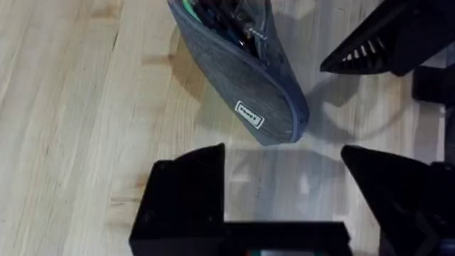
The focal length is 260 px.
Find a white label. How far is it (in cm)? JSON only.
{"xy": [244, 110], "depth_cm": 30.1}
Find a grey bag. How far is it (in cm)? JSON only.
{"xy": [253, 81], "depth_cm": 26.5}
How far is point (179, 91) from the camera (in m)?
0.351
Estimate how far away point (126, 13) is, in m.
0.376
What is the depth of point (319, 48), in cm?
35.3
